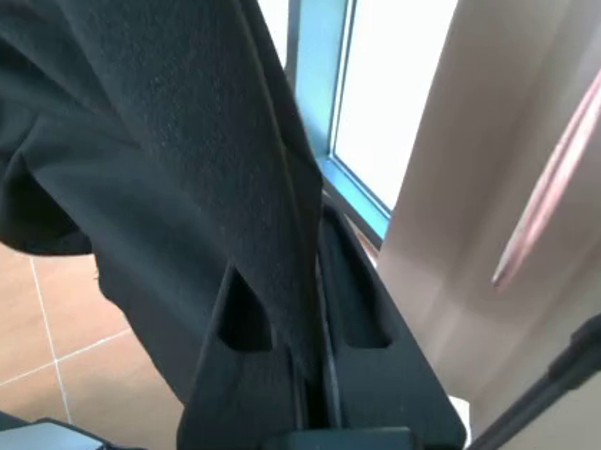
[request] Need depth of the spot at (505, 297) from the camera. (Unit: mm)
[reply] 840 mm.
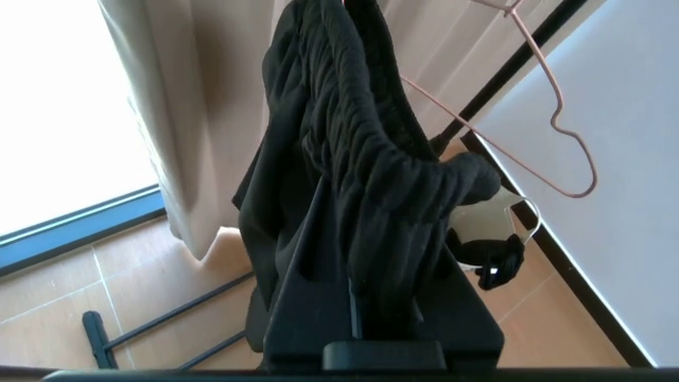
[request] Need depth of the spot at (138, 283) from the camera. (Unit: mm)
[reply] 1125 mm.
